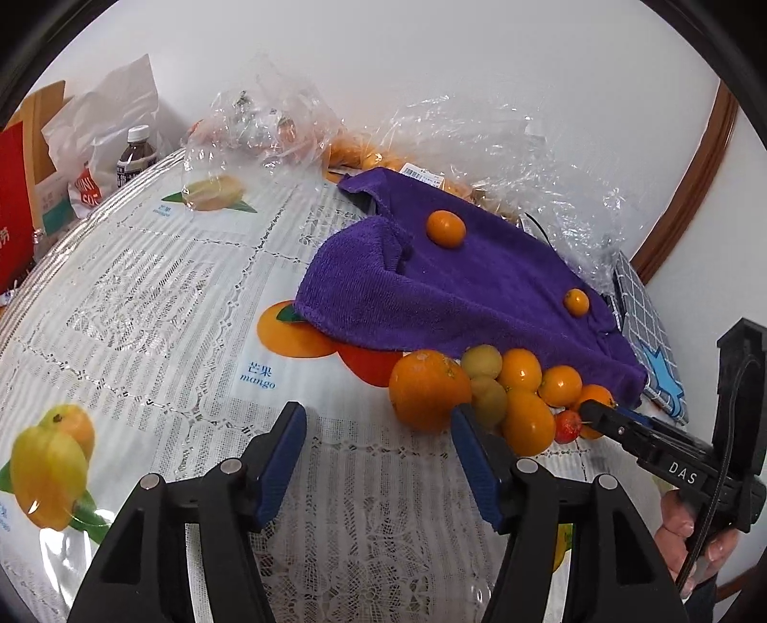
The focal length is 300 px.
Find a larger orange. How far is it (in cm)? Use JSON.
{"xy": [427, 384], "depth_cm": 12.7}
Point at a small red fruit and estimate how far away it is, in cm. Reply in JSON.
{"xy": [568, 422], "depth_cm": 16.4}
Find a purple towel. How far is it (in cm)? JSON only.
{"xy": [379, 286], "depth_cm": 15.1}
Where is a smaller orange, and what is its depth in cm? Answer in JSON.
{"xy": [446, 230], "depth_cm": 26.0}
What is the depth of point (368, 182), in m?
0.252
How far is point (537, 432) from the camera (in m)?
0.138
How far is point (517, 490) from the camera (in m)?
0.062
